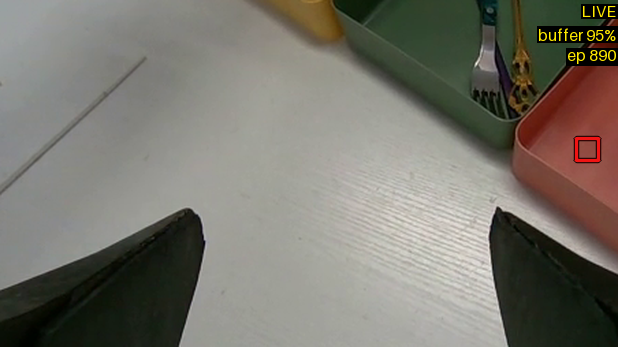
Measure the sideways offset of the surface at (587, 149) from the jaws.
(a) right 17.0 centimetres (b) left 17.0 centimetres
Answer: a
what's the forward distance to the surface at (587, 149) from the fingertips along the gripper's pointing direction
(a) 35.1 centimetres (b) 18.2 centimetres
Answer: b
